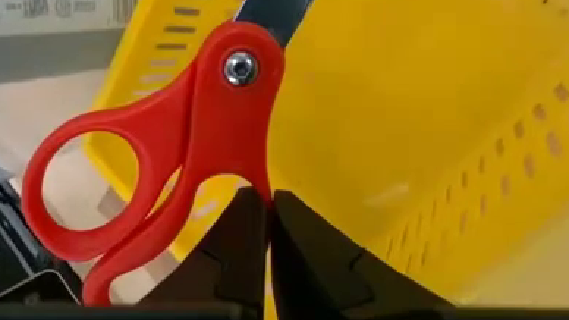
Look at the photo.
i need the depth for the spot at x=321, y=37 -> 17.0 centimetres
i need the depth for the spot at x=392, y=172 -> 17.4 centimetres
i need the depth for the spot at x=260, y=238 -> 8.0 centimetres
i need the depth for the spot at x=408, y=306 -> 6.1 centimetres
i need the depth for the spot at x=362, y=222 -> 18.5 centimetres
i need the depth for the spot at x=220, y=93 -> 9.2 centimetres
